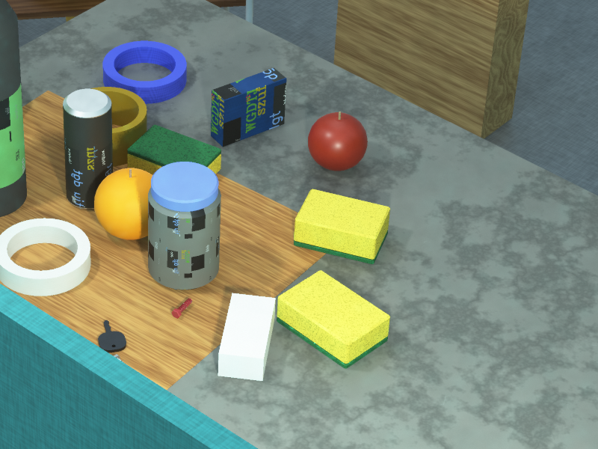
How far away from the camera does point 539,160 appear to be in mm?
3354

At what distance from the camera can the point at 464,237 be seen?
210.2 cm

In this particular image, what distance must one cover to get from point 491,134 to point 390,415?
5.242ft

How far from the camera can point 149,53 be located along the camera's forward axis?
2.335 meters

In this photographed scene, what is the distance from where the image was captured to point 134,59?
2.338 metres

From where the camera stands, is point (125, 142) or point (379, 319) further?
point (125, 142)

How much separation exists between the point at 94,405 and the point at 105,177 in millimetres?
836

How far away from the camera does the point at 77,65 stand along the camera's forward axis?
2333 mm

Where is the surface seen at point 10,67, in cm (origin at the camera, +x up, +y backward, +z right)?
(16.6, -198.5, -30.6)

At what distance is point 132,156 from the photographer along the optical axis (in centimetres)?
215.3

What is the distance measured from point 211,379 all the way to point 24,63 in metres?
0.612

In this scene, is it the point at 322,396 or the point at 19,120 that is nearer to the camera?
the point at 322,396

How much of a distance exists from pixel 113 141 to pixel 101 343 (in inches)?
12.19

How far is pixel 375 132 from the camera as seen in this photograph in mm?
2251

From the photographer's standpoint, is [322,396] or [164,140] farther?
[164,140]

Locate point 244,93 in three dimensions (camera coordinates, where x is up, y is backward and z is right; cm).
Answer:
(15.3, -218.5, -6.3)

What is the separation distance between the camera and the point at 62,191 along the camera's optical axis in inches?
83.94
